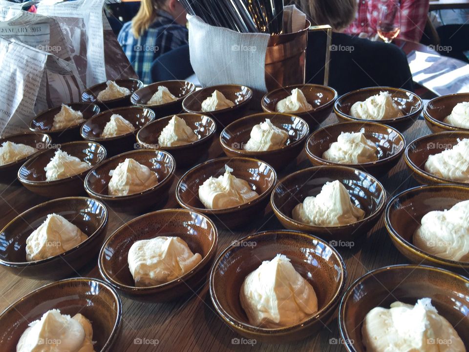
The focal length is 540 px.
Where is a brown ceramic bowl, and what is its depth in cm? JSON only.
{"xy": [303, 262], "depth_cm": 46.1}
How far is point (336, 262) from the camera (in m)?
0.430
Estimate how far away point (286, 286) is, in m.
0.427
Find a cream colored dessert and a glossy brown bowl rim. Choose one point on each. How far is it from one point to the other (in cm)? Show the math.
Cream colored dessert: at (277, 295), depth ≈ 42.1 cm
Glossy brown bowl rim: at (282, 329), depth ≈ 38.1 cm
Offset across the image ≈ 1.5 cm
Depth offset = 42.1 − 38.1 = 4.0 cm
Distance = √(offset across the image² + depth offset²) = √(1.5² + 4.0²) = 4.3 cm
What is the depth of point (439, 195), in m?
0.485
